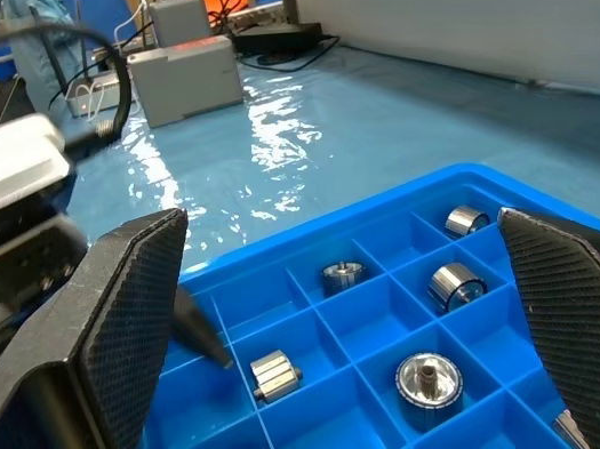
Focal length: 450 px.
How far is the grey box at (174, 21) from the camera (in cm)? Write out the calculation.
True size: about 10.5 cm
Endpoints: (155, 26), (206, 13)
Size in the image = sqrt((206 - 155)^2 + (26 - 13)^2) = 53 px
Depth = focal length * true size / size in the image = 450 * 10.5 / 53 = 89.2 cm
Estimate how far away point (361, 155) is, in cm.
54.2
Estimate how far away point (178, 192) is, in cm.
54.4
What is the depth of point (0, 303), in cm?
19.6
